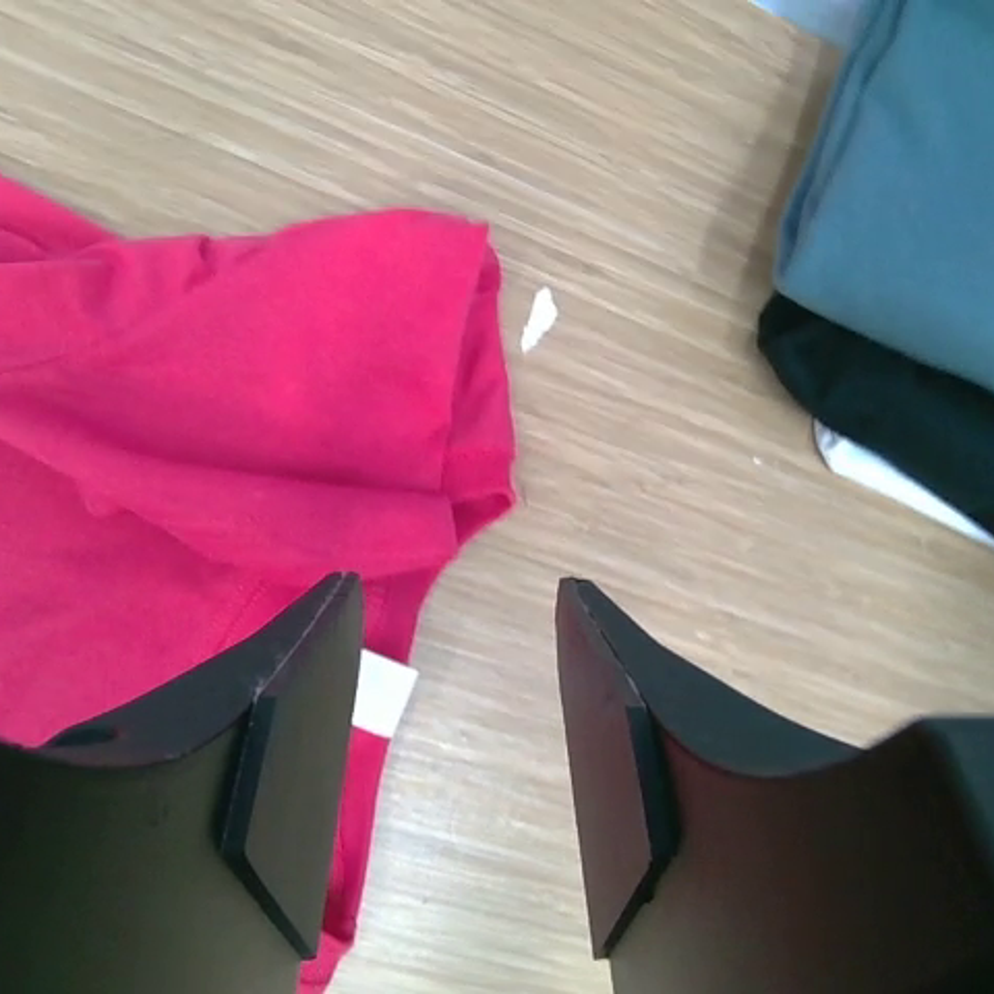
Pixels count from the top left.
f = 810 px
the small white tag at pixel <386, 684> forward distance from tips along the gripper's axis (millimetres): 49
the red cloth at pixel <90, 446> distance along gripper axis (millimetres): 113
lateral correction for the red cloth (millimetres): left: 131
